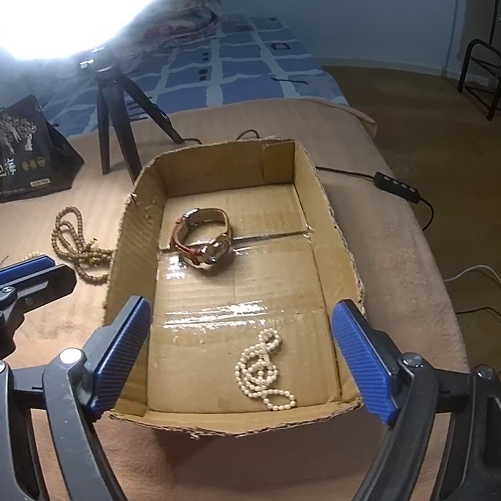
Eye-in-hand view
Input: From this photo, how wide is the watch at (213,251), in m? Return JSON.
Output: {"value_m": 0.060}
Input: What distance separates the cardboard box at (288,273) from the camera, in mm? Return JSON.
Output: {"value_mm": 257}
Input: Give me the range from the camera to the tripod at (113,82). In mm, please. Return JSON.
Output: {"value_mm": 280}
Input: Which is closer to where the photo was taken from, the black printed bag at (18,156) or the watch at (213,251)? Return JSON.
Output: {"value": "watch"}
